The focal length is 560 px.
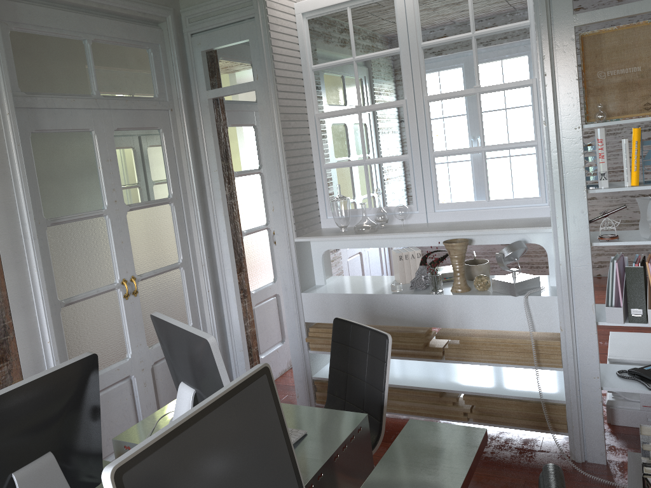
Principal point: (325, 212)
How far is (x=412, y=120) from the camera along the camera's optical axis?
334 cm

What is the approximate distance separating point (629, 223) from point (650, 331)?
1839 millimetres

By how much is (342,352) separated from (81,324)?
1.38m

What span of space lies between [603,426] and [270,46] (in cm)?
271

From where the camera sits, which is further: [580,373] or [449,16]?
[449,16]

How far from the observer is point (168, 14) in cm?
348

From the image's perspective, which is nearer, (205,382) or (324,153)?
(205,382)

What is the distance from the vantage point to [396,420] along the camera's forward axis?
11.5 feet

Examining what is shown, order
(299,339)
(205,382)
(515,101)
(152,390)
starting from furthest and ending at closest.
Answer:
(299,339), (152,390), (515,101), (205,382)

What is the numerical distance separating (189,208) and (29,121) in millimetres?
1148

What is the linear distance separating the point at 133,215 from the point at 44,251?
1.98 feet

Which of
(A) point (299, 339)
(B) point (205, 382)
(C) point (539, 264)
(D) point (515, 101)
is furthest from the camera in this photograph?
(C) point (539, 264)

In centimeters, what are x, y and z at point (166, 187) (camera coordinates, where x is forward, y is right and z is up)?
(350, -99, 16)

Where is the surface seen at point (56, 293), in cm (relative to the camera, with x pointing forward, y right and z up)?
(279, -133, -40)

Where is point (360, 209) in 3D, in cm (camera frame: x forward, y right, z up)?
(360, 23, 2)

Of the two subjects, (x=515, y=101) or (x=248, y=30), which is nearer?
(x=515, y=101)

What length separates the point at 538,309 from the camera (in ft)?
9.33

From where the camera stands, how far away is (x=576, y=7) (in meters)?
5.89

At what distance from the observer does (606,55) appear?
105 inches

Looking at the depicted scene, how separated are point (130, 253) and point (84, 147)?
0.64 meters

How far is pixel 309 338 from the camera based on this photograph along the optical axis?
11.4 feet

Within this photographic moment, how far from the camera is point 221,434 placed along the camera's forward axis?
1.17 meters

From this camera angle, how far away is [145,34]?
338 cm
